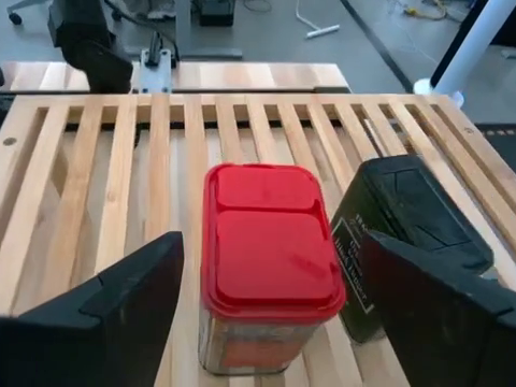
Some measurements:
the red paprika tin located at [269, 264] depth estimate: 11.3cm
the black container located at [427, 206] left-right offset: Right 6.1cm
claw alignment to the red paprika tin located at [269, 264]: Left 0.2cm / down 0.6cm
